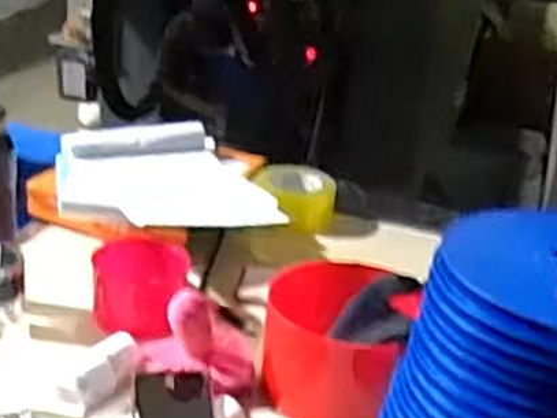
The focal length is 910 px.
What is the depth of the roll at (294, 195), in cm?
130.2
